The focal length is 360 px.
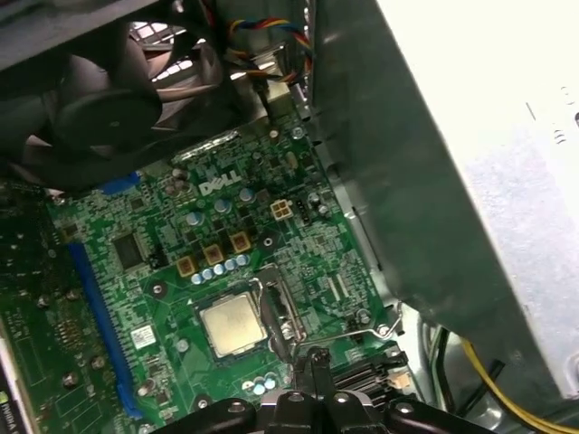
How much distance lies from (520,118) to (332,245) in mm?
149

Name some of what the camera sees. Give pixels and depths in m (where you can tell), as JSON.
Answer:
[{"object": "green motherboard", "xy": [298, 245], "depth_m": 0.222}, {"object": "cpu", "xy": [233, 326], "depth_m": 0.213}, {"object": "case fan", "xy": [100, 108], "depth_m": 0.119}, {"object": "thin wire lever", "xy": [363, 331]}]

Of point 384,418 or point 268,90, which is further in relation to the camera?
point 268,90

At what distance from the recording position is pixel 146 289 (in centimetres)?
22.4

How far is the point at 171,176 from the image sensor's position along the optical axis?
22.8 centimetres

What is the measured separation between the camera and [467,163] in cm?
8.0

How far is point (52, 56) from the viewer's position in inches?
4.01

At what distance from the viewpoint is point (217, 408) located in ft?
0.315

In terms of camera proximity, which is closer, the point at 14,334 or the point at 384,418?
the point at 384,418

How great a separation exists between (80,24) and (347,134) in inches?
4.43

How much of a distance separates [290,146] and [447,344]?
6.27 inches

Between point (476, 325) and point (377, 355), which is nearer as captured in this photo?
point (476, 325)

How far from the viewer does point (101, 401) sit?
19.0 cm

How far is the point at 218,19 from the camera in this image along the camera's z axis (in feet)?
0.483

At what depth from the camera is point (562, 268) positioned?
7.8cm

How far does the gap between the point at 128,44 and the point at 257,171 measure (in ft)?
0.367

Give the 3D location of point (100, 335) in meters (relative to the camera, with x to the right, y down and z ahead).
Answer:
(-0.111, 0.068, 0.210)

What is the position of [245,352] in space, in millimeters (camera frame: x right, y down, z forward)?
(-26, 79, 216)
